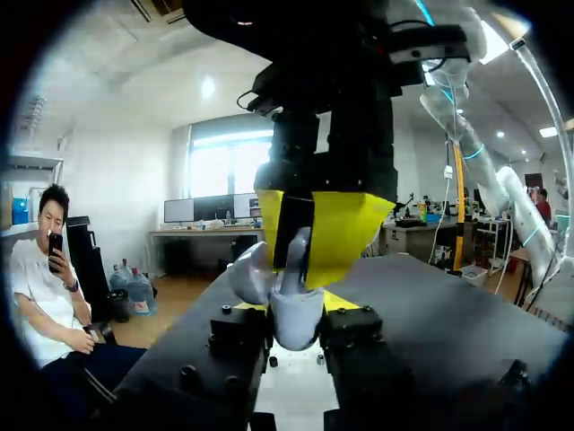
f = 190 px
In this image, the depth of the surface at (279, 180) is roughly 8.2 cm.
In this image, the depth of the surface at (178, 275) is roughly 238.8 cm.
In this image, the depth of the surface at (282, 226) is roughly 8.5 cm.
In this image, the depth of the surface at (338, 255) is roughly 6.6 cm.
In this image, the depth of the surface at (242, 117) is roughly 273.1 cm.
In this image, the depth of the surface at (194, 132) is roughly 275.0 cm.
